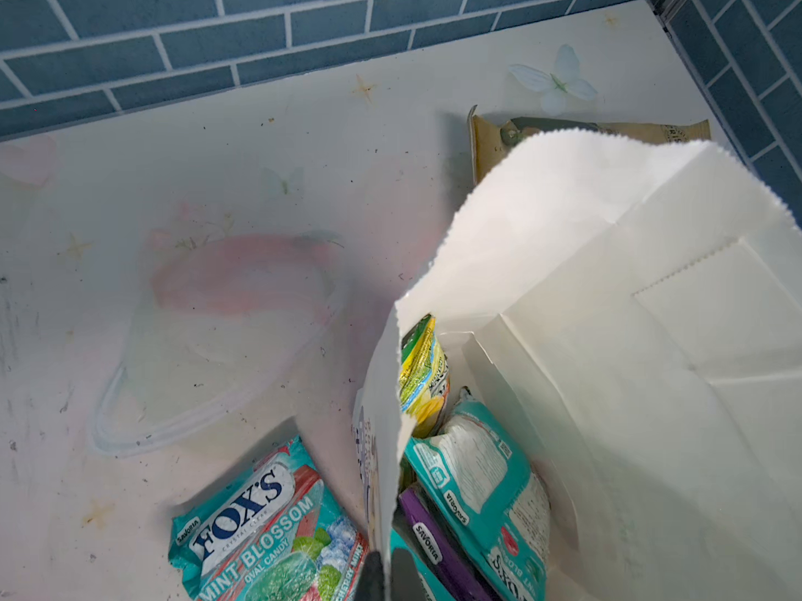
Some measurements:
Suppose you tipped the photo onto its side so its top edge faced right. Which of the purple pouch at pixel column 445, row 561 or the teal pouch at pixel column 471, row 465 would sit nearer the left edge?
the purple pouch
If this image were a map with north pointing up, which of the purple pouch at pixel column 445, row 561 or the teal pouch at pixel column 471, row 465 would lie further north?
the teal pouch
